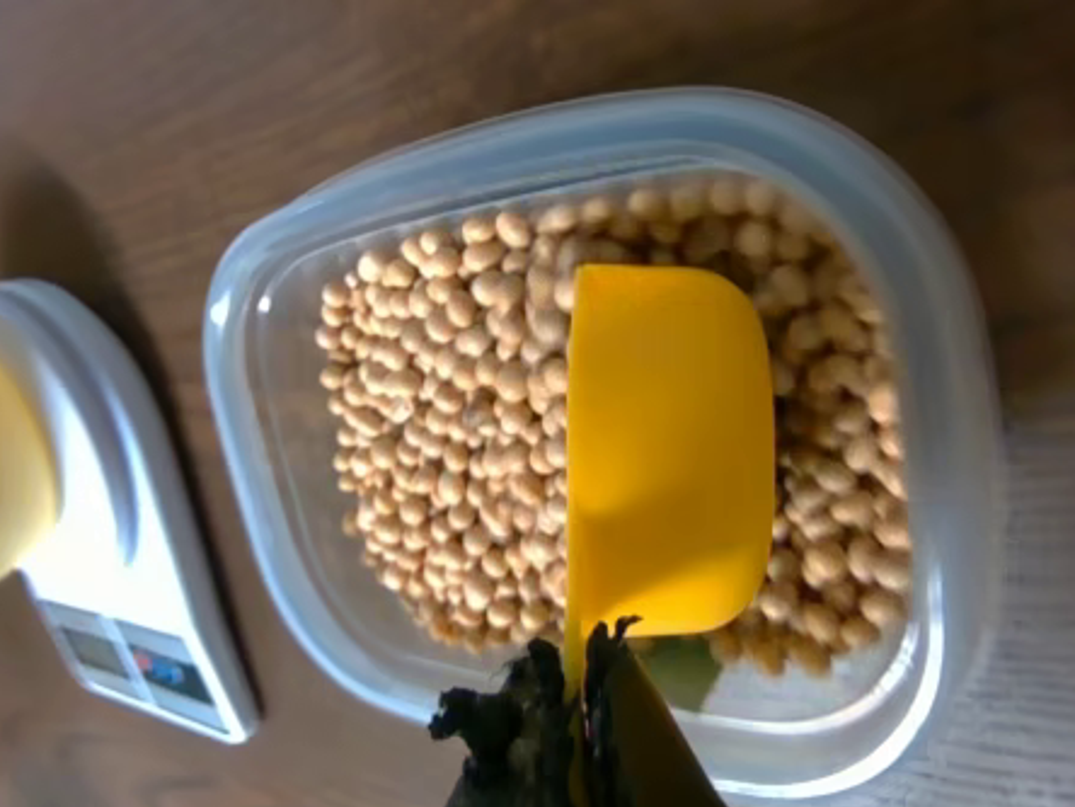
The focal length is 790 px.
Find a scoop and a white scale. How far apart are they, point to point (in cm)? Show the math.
Scoop: at (669, 447), depth ≈ 11.4 cm
White scale: at (115, 570), depth ≈ 34.7 cm
Gap in the image plane ≈ 21.9 cm
Depth gap = 34.7 - 11.4 = 23.3 cm
Distance = √(gap in the image plane² + depth gap²) = √(21.9² + 23.3²) = 32.0 cm
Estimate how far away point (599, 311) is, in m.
0.119
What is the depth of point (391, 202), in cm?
15.1
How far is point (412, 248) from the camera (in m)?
0.165
